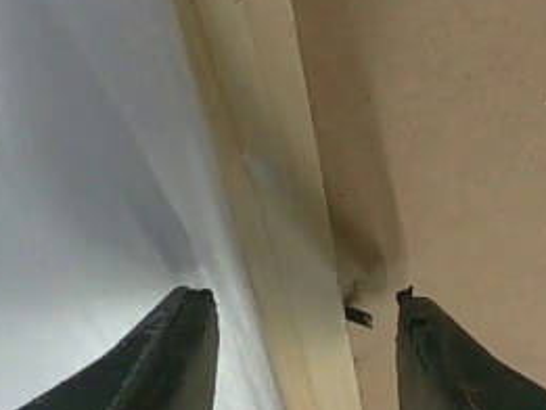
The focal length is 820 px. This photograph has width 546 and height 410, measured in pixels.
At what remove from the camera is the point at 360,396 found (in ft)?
0.563

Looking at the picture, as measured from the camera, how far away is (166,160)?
13.3cm

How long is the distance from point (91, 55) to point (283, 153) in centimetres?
3.1

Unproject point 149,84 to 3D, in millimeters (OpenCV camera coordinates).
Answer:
(-18, -18, 124)

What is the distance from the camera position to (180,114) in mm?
128

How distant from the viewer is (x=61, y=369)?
0.159 m

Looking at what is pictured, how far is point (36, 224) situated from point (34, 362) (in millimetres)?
34

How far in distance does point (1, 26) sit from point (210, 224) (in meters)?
0.048

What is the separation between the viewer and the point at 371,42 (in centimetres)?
11.6

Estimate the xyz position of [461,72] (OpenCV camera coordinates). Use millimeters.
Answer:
(28, -20, 122)

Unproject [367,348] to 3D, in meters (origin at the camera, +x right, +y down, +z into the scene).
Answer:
(0.019, 0.028, 0.161)

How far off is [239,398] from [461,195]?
0.223ft

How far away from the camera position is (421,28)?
116 millimetres

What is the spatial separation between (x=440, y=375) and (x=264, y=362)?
0.075 metres

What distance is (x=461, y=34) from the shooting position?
11.8 cm

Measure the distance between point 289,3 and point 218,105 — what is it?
0.057 feet

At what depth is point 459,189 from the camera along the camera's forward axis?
0.137 m

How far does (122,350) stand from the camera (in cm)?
11.1
